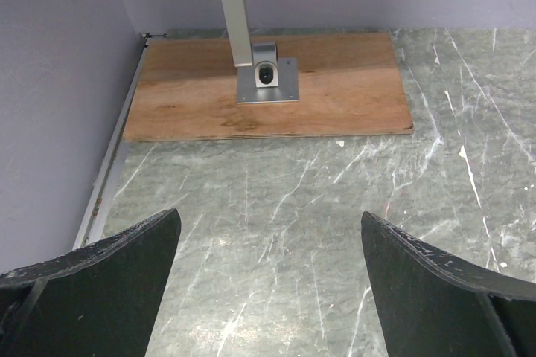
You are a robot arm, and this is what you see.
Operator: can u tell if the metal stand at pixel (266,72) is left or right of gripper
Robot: Left.
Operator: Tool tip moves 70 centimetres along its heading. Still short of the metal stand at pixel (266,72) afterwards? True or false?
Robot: False.
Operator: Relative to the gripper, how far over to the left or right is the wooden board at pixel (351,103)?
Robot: 11.2 centimetres right.
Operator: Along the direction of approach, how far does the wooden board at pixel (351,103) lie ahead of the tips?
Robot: 33.2 centimetres.
